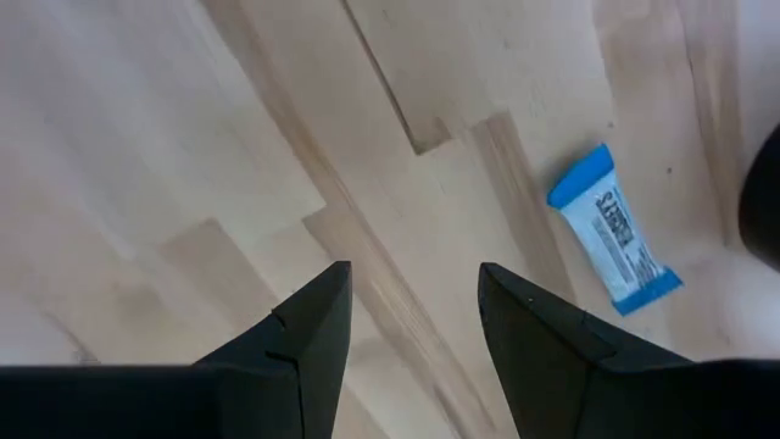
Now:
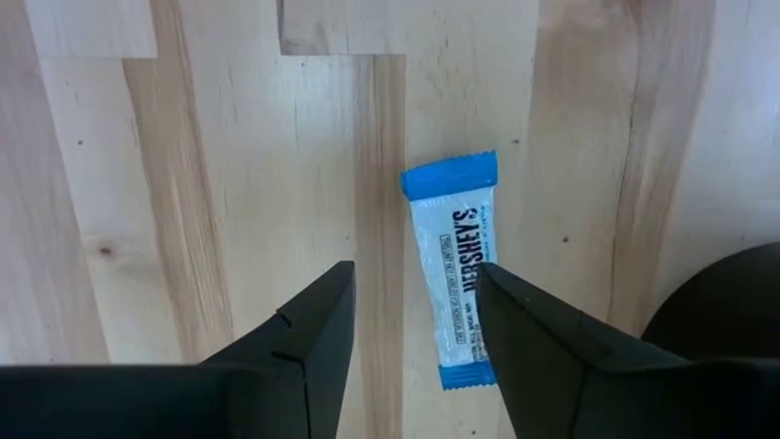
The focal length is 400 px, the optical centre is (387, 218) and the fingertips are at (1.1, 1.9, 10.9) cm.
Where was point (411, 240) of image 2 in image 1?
[568, 235]
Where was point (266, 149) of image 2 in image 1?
[430, 224]
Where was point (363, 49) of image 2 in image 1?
[476, 120]
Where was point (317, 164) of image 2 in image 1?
[472, 214]
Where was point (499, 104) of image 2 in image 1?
[589, 105]
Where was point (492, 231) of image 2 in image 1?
[625, 198]
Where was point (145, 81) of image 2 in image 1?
[324, 226]
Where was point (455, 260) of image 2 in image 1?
[608, 232]
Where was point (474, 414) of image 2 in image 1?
[645, 320]
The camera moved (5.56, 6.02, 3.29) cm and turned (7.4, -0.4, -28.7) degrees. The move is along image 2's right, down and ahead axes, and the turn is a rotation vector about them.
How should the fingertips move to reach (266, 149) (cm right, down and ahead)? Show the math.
Same point in image 1: (430, 224)
Lens distortion: small
Without the rotation = (430, 224) rotated by (-7.4, 0.4, 28.7) degrees = (412, 295)
Shift in x = 412 - 266 = 146 px
Pixels from centre = 412 - 387 = 25 px
Depth = (focal length × move right - pixels from centre × move ahead) / shift = (400 × 5.56 - 25 × 3.29) / 146 = (2224 - 82.25) / 146 = 2141.75 / 146 = 14.7 cm
Right of the camera = (x - centre x) × depth / focal length = (266 - 387) × 14.7 / 400 = -4.4 cm
Down from the camera = (y - centre y) × depth / focal length = (149 - 218) × 14.7 / 400 = -2.5 cm
From the fingertips = (right, down, depth) - fingertips = (-4.4, -2.5, 14.7) - (1.1, 1.9, 10.9) = (-5.5, -4.4, 3.8) cm
Between the fingers? no
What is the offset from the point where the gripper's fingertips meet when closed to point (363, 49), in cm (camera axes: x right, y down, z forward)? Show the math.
Same point in image 1: (476, 120)
Lens distortion: small
Without the rotation = (476, 120) rotated by (-7.4, 0.4, 28.7) degrees = (501, 225)
Shift in y = 225 - 49 = 176 px
Pixels from centre = 225 - 218 = 7 px
Depth = (focal length × move down - pixels from centre × move ahead) / shift = (400 × 6.02 - 7 × 3.29) / 176 = (2408 - 23.03) / 176 = 2384.97 / 176 = 13.6 cm
Right of the camera = (x - centre x) × depth / focal length = (363 - 387) × 13.6 / 400 = -0.8 cm
Down from the camera = (y - centre y) × depth / focal length = (49 - 218) × 13.6 / 400 = -5.7 cm
From the fingertips = (right, down, depth) - fingertips = (-0.8, -5.7, 13.6) - (1.1, 1.9, 10.9) = (-1.9, -7.6, 2.7) cm
Between the fingers? no
